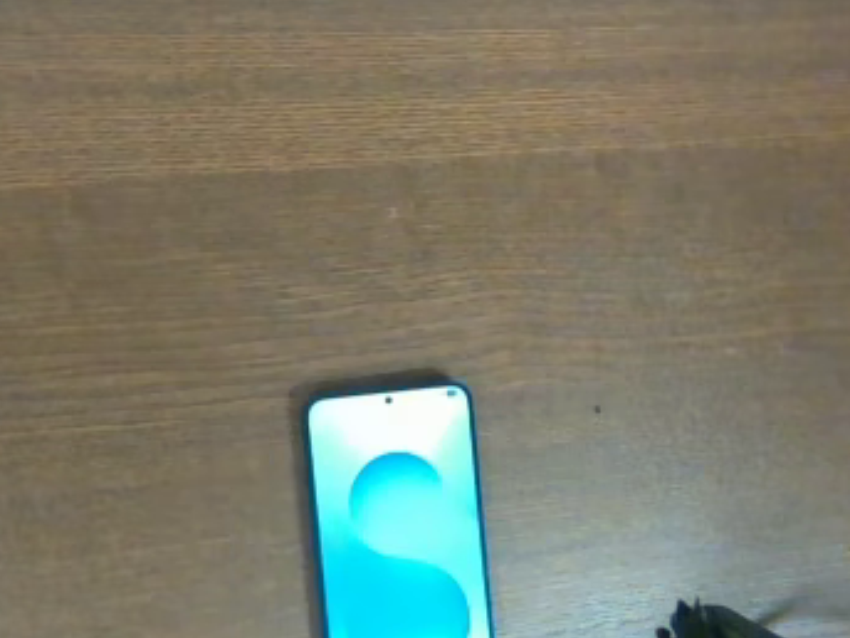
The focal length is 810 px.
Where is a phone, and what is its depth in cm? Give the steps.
Location: (394, 451)
Edges: (321, 577), (486, 561)
Size in the image = √((486 - 321)² + (577 - 561)²) = 166 px
Real size ≈ 7.4 cm
Depth = focal length · real size / size in the image = 810 · 7.4 / 166 = 36.1 cm
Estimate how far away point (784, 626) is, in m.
0.393
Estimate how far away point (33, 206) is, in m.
0.339
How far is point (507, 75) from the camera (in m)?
0.376
